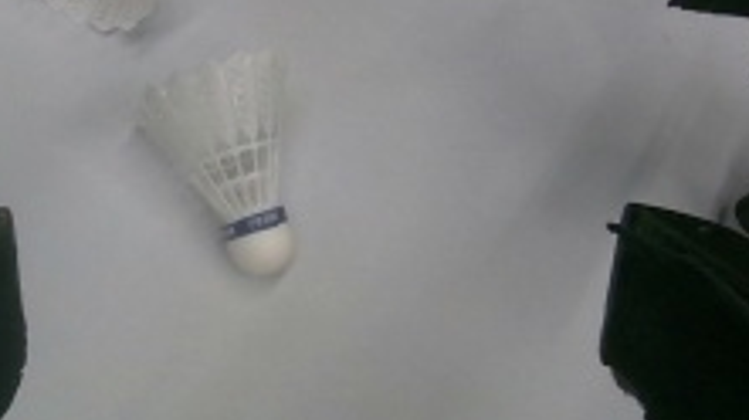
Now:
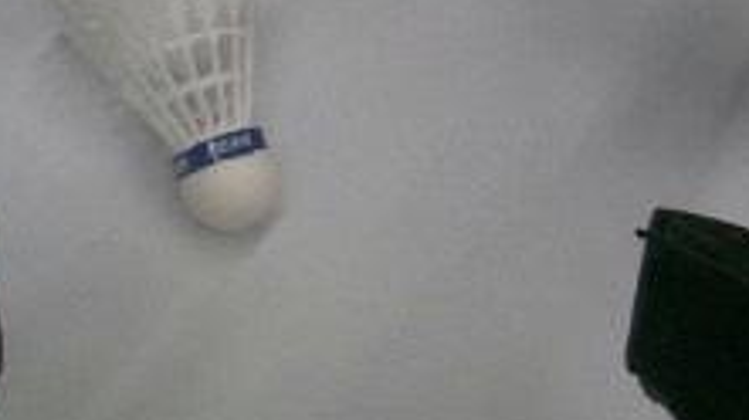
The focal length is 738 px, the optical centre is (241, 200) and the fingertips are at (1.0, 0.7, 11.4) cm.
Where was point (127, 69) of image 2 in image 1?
[194, 166]
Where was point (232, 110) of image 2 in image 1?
[265, 195]
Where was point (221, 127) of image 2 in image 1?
[258, 206]
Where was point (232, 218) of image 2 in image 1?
[261, 266]
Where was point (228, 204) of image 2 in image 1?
[259, 258]
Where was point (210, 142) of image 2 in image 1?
[250, 218]
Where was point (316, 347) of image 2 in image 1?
[318, 358]
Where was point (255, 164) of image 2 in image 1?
[279, 233]
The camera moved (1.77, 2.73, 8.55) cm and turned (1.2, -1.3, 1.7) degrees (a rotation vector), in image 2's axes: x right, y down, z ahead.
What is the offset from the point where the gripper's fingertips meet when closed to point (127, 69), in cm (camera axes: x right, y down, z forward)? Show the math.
Match in image 1: (194, 166)
Lens distortion: small
Without the rotation = (194, 166) rotated by (-1.2, 1.3, -1.7) degrees = (210, 183)
Parallax in y = 183 - 69 = 114 px
Pixels from centre = 183 - 200 = -17 px
Depth = (focal length * move down - pixels from centre * move ahead) / parallax = (738 * 2.73 - (-17) * 8.55) / 114 = (2014.74 - (-145.35)) / 114 = 2160.09 / 114 = 18.9 cm
Right of the camera = (x - centre x) * depth / focal length = (127 - 241) * 18.9 / 738 = -2.9 cm
Down from the camera = (y - centre y) * depth / focal length = (69 - 200) * 18.9 / 738 = -3.4 cm
Offset = (right, down, depth) - fingertips = (-2.9, -3.4, 18.9) - (1.0, 0.7, 11.4) = (-3.9, -4.1, 7.5) cm
Between the fingers? no
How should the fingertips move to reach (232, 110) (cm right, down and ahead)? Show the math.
Match in image 1: (265, 195)
Lens distortion: small
Without the rotation = (265, 195) rotated by (-1.2, 1.3, -1.7) degrees = (282, 209)
Parallax in y = 209 - 110 = 99 px
Pixels from centre = 209 - 200 = 9 px
Depth = (focal length * move down - pixels from centre * move ahead) / parallax = (738 * 2.73 - 9 * 8.55) / 99 = (2014.74 - 76.95) / 99 = 1937.79 / 99 = 19.6 cm
Right of the camera = (x - centre x) * depth / focal length = (232 - 241) * 19.6 / 738 = -0.2 cm
Down from the camera = (y - centre y) * depth / focal length = (110 - 200) * 19.6 / 738 = -2.4 cm
Offset = (right, down, depth) - fingertips = (-0.2, -2.4, 19.6) - (1.0, 0.7, 11.4) = (-1.2, -3.1, 8.2) cm
Between the fingers? no
